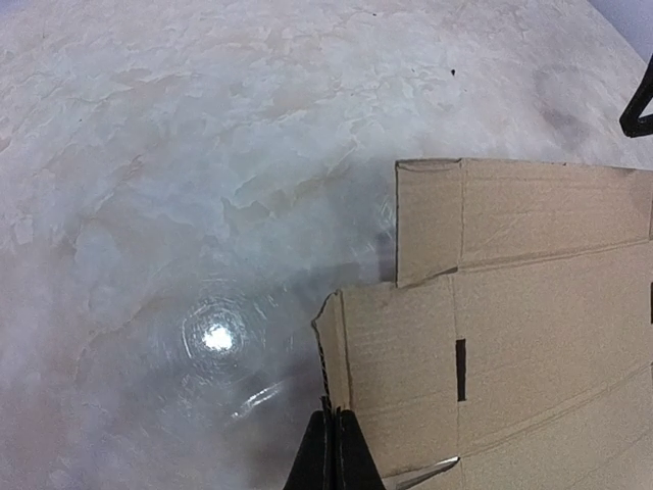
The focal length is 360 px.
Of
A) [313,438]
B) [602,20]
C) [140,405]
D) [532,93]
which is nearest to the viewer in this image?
[313,438]

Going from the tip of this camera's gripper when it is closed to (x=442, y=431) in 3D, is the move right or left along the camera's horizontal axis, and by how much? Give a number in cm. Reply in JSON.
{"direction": "right", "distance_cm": 5.1}

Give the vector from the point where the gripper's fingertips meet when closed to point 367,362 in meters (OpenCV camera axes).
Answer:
(0.015, -0.003, 0.047)

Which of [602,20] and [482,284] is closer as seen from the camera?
[482,284]

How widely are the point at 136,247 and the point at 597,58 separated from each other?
0.493m

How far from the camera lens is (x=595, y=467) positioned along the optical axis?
0.481 ft

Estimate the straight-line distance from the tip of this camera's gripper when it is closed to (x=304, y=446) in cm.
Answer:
2.3

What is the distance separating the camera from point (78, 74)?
7.19 inches

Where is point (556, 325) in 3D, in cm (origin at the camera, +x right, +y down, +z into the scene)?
(12.0, 4.1, 16.0)

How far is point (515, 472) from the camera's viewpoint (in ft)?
0.467

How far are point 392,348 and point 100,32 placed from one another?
286mm

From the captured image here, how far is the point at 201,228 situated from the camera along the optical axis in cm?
16.4

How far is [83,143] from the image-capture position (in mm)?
167

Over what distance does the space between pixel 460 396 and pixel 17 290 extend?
0.734 ft

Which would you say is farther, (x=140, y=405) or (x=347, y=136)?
(x=347, y=136)

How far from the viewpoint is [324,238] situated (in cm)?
17.2

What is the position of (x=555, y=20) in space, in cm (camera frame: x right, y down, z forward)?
(27.3, -26.9, 31.2)

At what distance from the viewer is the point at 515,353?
0.153 m

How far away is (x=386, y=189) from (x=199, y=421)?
0.144m

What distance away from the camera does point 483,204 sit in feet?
0.474

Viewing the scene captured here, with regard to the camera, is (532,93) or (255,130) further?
(532,93)

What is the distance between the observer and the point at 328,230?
17.3 cm

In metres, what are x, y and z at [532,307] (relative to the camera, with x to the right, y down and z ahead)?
(0.101, 0.031, 0.157)

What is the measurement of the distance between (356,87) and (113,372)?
0.205 m

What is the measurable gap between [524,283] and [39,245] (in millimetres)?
246

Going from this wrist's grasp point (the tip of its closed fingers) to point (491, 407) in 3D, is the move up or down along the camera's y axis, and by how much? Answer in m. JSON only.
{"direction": "down", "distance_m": 0.026}

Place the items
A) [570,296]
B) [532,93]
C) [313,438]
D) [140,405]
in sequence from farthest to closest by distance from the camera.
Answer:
1. [532,93]
2. [570,296]
3. [140,405]
4. [313,438]
